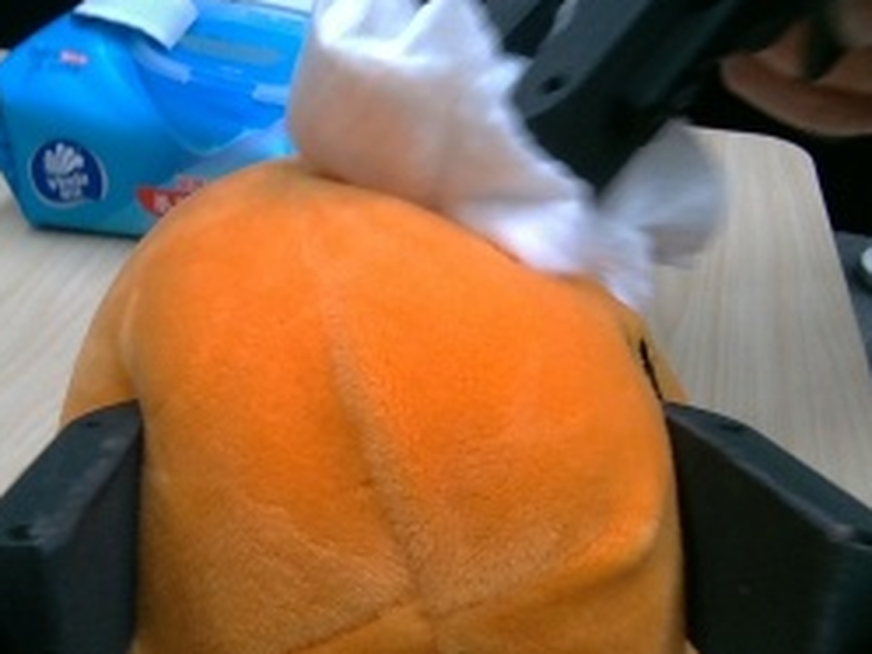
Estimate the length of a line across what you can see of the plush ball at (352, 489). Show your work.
Actual size ≈ 5.7 cm
Endpoints: (141, 489), (674, 489)
Size in pixels = 674 - 141 = 533 px
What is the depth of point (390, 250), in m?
0.080
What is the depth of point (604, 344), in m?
0.082
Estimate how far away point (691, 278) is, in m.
0.304
